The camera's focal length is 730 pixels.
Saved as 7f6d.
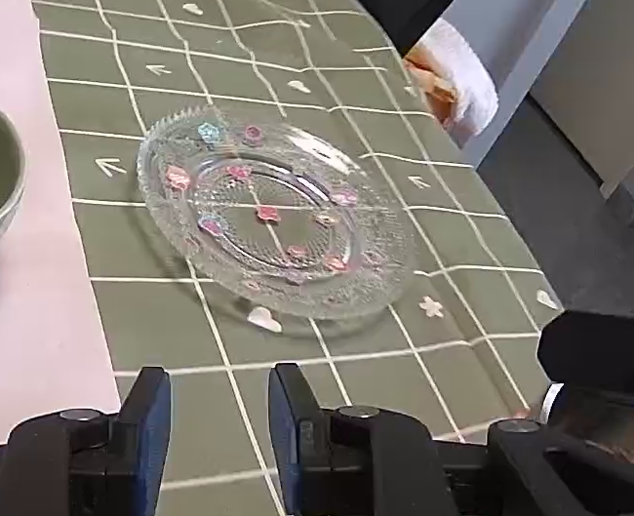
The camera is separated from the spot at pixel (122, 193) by 33.7 centimeters.
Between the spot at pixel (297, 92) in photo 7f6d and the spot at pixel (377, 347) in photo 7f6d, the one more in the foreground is the spot at pixel (377, 347) in photo 7f6d.
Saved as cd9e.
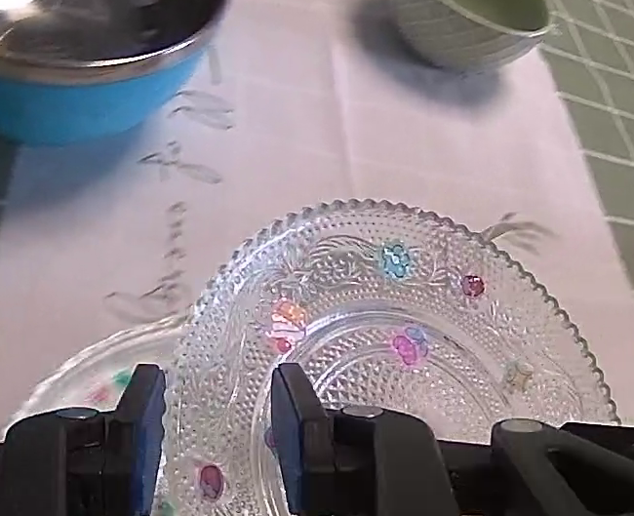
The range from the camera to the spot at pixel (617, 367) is 32.0 centimeters.
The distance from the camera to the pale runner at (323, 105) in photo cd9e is 34.4 centimeters.
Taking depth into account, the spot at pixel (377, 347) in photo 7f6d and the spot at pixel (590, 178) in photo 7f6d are 245.5 centimeters apart.
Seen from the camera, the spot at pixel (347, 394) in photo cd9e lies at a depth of 19.6 centimeters.
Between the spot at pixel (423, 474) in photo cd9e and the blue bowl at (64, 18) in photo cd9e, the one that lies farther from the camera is the blue bowl at (64, 18) in photo cd9e.
